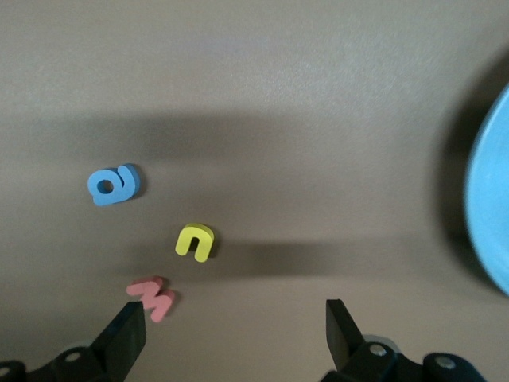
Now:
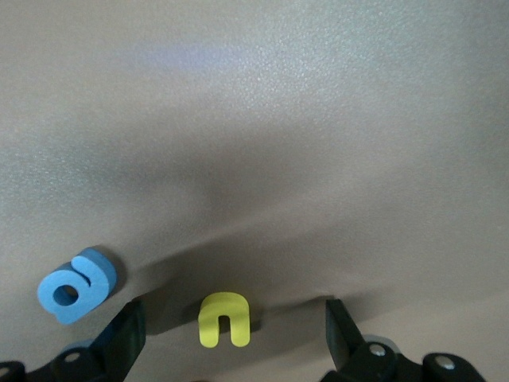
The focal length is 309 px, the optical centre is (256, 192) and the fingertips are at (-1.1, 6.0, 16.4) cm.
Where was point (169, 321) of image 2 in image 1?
[161, 229]
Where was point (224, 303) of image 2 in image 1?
[199, 230]
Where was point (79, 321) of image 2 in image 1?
[106, 207]
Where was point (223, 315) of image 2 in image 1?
[196, 237]
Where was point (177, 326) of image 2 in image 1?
[164, 234]
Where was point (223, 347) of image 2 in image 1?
[187, 259]
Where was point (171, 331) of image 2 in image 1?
[159, 237]
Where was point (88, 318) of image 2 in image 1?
[113, 207]
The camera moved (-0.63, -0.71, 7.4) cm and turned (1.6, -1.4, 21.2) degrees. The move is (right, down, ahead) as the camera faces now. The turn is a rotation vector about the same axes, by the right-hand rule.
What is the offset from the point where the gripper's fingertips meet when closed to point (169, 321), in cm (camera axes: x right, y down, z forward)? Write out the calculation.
Match in image 1: (161, 229)
Lens distortion: small
Corrected for the turn = (161, 229) rotated by (-1.6, 1.4, -21.2) degrees = (190, 268)
Parallax in y = 268 - 321 = -53 px
Pixels from centre = 268 - 192 = 76 px
Depth = (focal length * move down - pixels from centre * move ahead) / parallax = (309 * (-0.71) - 76 * 7.4) / (-53) = (-219.39 - 562.4) / (-53) = -781.79 / (-53) = 14.8 cm
Right of the camera = (x - centre x) * depth / focal length = (169 - 256) * 14.8 / 309 = -4.2 cm
Down from the camera = (y - centre y) * depth / focal length = (321 - 192) * 14.8 / 309 = 6.2 cm
Offset = (right, down, depth) - fingertips = (-4.2, 6.2, 14.8) - (-1.1, 6.0, 16.4) = (-3.1, 0.2, -1.6) cm
Between the fingers? maybe
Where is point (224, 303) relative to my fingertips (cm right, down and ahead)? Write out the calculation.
Match in image 1: (199, 230)
Lens distortion: small
Corrected for the turn = (199, 230) rotated by (-1.6, 1.4, -21.2) degrees = (226, 255)
Parallax in y = 255 - 303 = -48 px
Pixels from centre = 255 - 192 = 63 px
Depth = (focal length * move down - pixels from centre * move ahead) / parallax = (309 * (-0.71) - 63 * 7.4) / (-48) = (-219.39 - 466.2) / (-48) = -685.59 / (-48) = 14.3 cm
Right of the camera = (x - centre x) * depth / focal length = (224 - 256) * 14.3 / 309 = -1.5 cm
Down from the camera = (y - centre y) * depth / focal length = (303 - 192) * 14.3 / 309 = 5.1 cm
Offset = (right, down, depth) - fingertips = (-1.5, 5.1, 14.3) - (-1.1, 6.0, 16.4) = (-0.4, -0.9, -2.1) cm
Between the fingers? maybe
